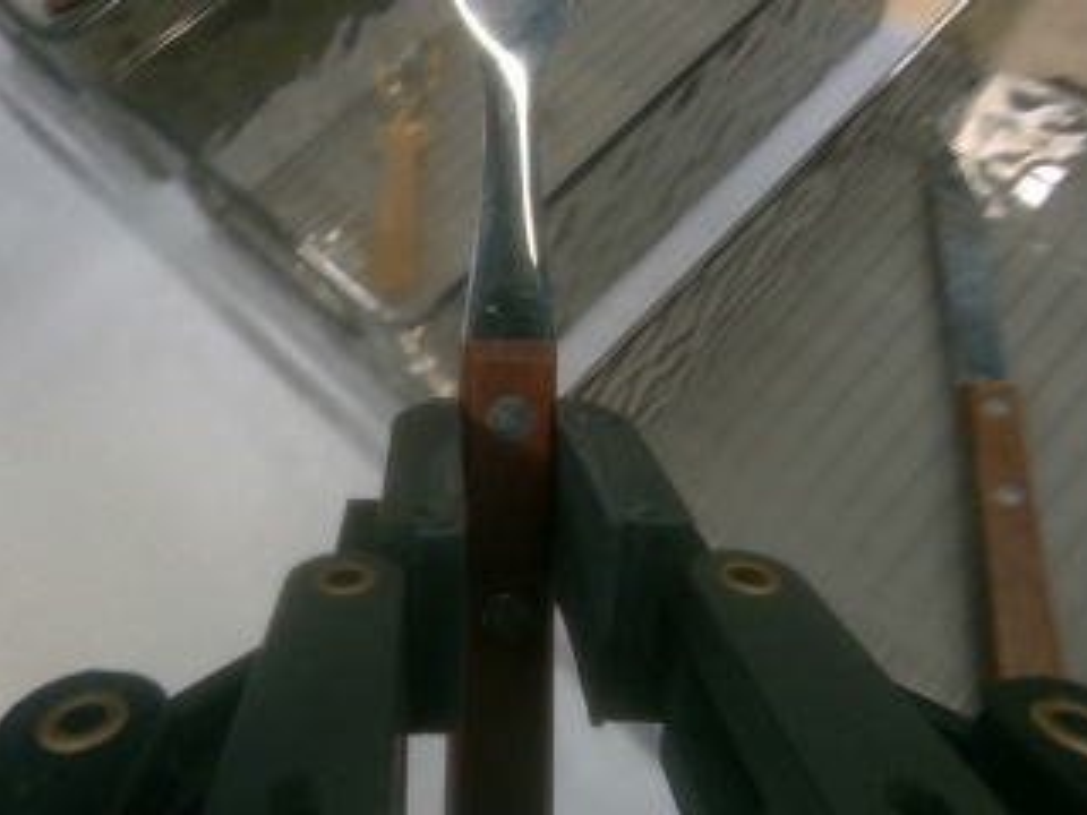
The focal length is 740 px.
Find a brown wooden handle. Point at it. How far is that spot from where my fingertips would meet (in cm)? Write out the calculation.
Where the fingertips would meet: at (498, 450), depth ≈ 11.2 cm
Brown wooden handle: at (1024, 653), depth ≈ 19.3 cm
Forward = object depth - fingertip depth = 19.3 - 11.2 = 8.1 cm
Right of the fingertips ≈ 14.5 cm
Down from the fingertips ≈ 5.8 cm
Straight-line distance = sqrt(forward^2 + right^2 + down^2) = sqrt(8.1^2 + 14.5^2 + 5.8^2) = 17.6 cm
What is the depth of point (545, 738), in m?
0.086
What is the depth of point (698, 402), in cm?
24.3
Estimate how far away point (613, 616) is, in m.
0.071
